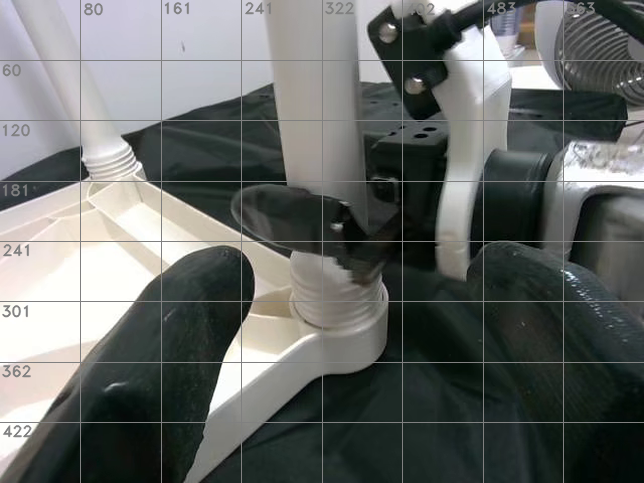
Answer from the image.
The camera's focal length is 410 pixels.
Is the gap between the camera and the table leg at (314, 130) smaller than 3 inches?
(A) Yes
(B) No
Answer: B
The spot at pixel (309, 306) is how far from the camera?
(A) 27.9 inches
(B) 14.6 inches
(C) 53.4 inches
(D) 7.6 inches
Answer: D
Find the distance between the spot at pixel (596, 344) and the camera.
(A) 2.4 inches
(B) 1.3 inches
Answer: A
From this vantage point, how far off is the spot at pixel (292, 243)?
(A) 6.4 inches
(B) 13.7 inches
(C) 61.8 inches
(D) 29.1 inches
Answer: A
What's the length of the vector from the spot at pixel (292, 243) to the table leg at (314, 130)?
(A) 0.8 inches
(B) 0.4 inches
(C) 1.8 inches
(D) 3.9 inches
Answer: C
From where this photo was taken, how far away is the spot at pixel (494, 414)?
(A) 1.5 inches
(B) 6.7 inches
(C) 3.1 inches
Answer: B
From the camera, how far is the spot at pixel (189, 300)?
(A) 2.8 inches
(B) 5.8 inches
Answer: A
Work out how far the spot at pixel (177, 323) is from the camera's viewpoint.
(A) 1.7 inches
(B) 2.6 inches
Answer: B
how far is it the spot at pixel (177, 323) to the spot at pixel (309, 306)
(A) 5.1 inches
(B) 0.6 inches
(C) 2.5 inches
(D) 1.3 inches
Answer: A
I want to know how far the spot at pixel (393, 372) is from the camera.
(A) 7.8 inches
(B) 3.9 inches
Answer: A
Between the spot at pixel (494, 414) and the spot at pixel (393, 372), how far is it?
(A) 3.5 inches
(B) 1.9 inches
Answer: B
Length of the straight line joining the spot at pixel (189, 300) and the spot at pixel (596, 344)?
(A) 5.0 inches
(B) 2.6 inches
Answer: B
